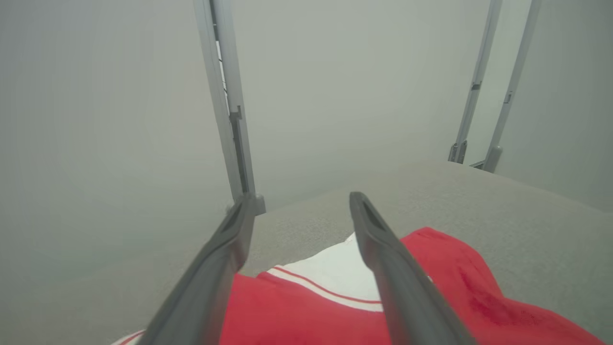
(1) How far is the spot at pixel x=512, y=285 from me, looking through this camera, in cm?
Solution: 24.8 cm or so.
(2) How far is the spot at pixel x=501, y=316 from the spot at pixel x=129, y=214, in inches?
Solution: 26.8 in
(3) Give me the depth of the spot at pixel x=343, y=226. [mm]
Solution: Looks like 352 mm.
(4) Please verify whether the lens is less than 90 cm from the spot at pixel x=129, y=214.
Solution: Yes.
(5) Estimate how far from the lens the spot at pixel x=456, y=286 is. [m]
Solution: About 0.232 m from the camera.
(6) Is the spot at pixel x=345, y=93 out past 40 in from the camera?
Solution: No.
